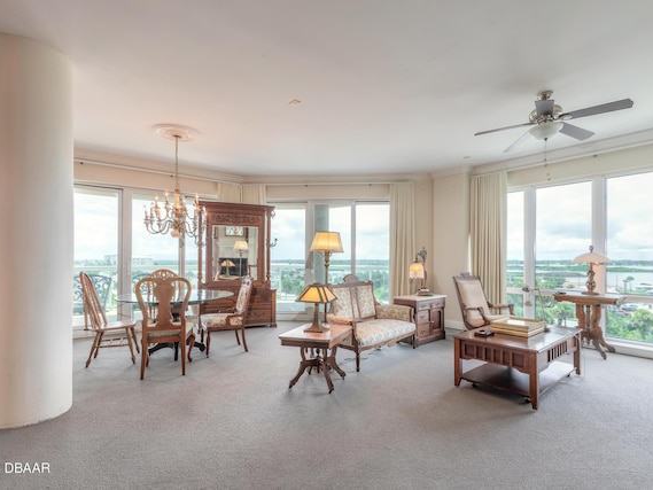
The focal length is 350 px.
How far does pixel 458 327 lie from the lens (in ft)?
18.5

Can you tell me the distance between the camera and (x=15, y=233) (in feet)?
7.75

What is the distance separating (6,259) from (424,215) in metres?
5.49

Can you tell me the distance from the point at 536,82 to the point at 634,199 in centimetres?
275

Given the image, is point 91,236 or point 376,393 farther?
point 91,236

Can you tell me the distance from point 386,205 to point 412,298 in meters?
2.10

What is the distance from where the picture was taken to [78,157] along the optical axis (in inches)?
193

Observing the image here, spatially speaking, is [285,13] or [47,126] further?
[47,126]

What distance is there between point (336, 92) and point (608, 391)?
12.1 feet

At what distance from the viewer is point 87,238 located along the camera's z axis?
5202mm

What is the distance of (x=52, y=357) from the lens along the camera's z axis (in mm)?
2519

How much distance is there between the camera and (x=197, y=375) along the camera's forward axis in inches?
141

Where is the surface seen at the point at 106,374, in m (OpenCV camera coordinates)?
(-2.25, 1.32, 3.55)

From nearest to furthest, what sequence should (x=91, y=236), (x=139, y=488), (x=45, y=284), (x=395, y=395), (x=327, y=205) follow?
(x=139, y=488)
(x=45, y=284)
(x=395, y=395)
(x=91, y=236)
(x=327, y=205)

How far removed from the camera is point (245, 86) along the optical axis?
302 centimetres

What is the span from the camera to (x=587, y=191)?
4.79 metres

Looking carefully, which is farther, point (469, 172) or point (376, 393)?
point (469, 172)

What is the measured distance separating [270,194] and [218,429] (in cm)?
466

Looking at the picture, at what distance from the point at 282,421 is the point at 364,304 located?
6.95ft

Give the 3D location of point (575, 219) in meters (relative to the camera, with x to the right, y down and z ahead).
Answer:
(3.48, -0.35, 4.87)

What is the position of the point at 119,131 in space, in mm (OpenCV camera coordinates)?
(-2446, -1347, 4121)

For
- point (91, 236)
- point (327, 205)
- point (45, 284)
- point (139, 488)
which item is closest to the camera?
point (139, 488)

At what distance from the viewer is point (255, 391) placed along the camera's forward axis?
10.4 feet
